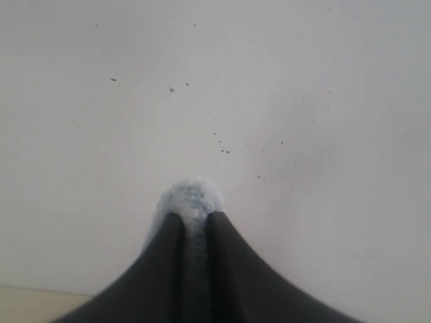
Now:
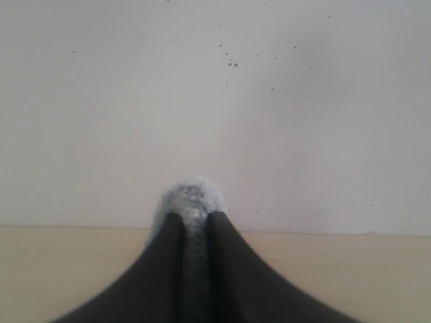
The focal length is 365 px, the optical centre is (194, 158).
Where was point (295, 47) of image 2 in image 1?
[281, 143]
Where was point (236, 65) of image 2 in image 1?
[228, 152]
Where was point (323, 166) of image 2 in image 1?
[302, 252]
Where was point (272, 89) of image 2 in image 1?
[258, 177]
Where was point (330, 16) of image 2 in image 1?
[313, 120]
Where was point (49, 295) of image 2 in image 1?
out of view
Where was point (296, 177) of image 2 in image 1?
[276, 260]
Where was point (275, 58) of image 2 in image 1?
[263, 150]
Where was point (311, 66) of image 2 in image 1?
[295, 161]
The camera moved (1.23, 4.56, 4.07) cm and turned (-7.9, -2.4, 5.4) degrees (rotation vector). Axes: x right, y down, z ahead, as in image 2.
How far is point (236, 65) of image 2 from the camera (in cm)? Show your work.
Match in image 1: (228, 152)
Lens distortion: small
With the camera's turn undone = (228, 152) rotated by (7.9, 2.4, -5.4) degrees = (241, 97)
Disparity in y = 97 - 65 = 32 px
Pixels from centre = 97 - 158 = -61 px
Depth = (focal length * move down - pixels from centre * move ahead) / disparity = (365 * 4.56 - (-61) * 4.07) / 32 = (1664.4 - (-248.27)) / 32 = 1912.67 / 32 = 59.8 cm
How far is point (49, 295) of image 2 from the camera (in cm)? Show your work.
Match in image 1: out of view, so can't triangulate
Estimated depth ≈ 55.8 cm
